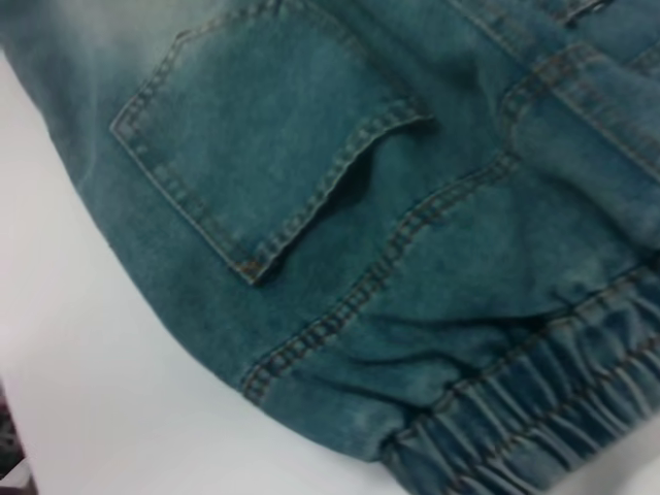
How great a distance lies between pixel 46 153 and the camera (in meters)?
0.340

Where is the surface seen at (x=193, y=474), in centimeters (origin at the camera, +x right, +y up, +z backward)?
(-6.2, -9.9, -27.5)

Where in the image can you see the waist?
(536, 414)

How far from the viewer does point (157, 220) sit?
0.308m

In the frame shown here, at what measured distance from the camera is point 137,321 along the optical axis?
294mm

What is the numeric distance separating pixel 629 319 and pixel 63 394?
0.813ft

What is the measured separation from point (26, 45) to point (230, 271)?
199 mm

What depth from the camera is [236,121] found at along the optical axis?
31.1 cm

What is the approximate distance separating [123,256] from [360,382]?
5.33 inches

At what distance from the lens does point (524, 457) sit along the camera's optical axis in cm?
24.2

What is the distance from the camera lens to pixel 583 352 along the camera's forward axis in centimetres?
24.7

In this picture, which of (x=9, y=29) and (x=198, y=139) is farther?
(x=9, y=29)

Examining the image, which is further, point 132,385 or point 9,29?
point 9,29

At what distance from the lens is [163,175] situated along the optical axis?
1.030 feet

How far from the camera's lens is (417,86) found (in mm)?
293

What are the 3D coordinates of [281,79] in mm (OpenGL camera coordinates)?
(-27, 84, -313)

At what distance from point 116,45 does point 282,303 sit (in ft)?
0.595
